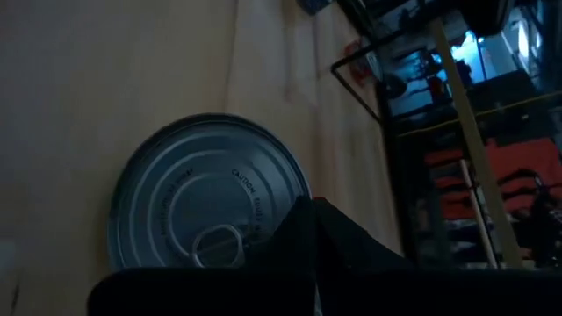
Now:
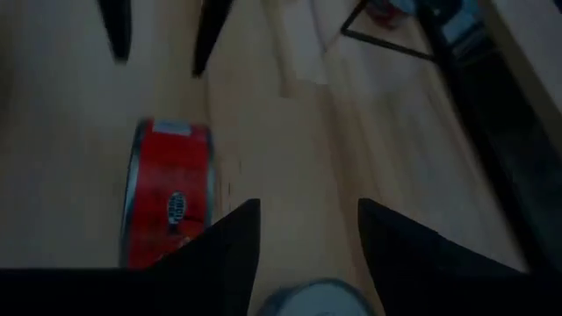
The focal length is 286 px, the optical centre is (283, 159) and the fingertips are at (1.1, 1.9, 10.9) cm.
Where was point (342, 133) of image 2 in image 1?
[321, 151]
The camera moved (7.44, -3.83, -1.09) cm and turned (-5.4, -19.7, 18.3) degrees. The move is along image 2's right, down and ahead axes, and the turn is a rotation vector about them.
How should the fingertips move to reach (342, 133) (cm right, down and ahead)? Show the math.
Match in image 1: (321, 151)
Lens distortion: small
Without the rotation = (321, 151) rotated by (5.4, 19.7, -18.3) degrees = (420, 92)
Shift in x = 420 - 342 = 78 px
Pixels from centre = 420 - 283 = 137 px
Depth = (focal length * move right - pixels from centre * move ahead) / shift = (286 * 7.44 - 137 * (-1.09)) / 78 = (2127.84 - (-149.33)) / 78 = 2277.17 / 78 = 29.2 cm
Right of the camera = (x - centre x) * depth / focal length = (342 - 283) * 29.2 / 286 = 6.0 cm
Down from the camera = (y - centre y) * depth / focal length = (133 - 159) * 29.2 / 286 = -2.7 cm
From the fingertips = (right, down, depth) - fingertips = (6.0, -2.7, 29.2) - (1.1, 1.9, 10.9) = (4.9, -4.6, 18.3) cm
Between the fingers? no
